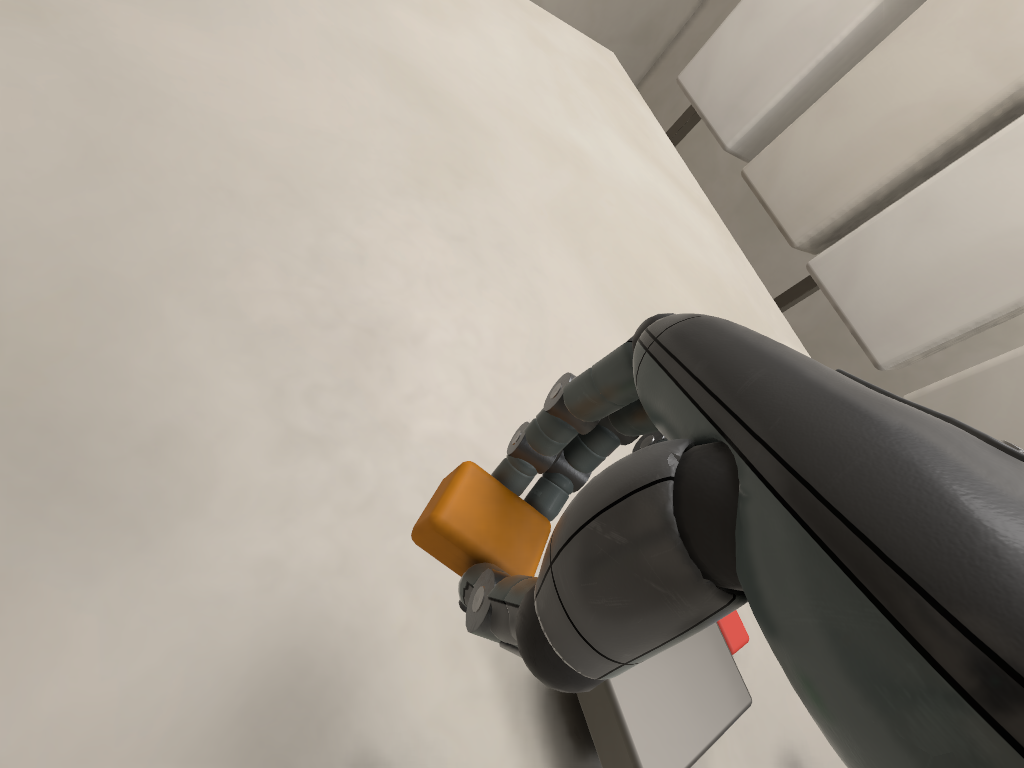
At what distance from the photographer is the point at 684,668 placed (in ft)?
1.075

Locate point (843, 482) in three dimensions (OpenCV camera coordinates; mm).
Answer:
(44, 13, 63)

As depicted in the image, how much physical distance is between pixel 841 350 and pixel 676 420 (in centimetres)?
300.3

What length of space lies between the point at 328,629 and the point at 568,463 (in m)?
0.179

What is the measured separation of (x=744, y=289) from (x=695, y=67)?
982mm

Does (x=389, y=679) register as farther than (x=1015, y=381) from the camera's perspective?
No

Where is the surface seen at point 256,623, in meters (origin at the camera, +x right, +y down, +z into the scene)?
(-0.138, 0.129, 0.255)

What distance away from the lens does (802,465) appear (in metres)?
0.069

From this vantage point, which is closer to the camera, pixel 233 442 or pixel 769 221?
pixel 233 442

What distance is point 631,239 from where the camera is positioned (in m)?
0.761

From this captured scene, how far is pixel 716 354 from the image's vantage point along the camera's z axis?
0.102m

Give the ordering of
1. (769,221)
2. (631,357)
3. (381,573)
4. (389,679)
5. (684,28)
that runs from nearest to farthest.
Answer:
(631,357), (389,679), (381,573), (769,221), (684,28)

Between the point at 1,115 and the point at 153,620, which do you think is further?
the point at 1,115

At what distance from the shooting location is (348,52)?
0.578 m

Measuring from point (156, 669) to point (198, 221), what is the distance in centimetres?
29.5

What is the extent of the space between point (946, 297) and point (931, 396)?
22.3cm

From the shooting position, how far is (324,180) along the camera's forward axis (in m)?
0.448

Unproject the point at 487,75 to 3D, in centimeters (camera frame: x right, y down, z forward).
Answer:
(-4.0, -50.0, 76.9)

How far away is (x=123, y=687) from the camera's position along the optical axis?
0.217 metres

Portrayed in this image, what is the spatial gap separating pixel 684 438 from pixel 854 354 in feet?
9.810

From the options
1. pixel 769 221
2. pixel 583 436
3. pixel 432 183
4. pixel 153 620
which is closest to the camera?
pixel 583 436

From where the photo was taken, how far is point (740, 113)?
138.5cm

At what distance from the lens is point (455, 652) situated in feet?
0.996
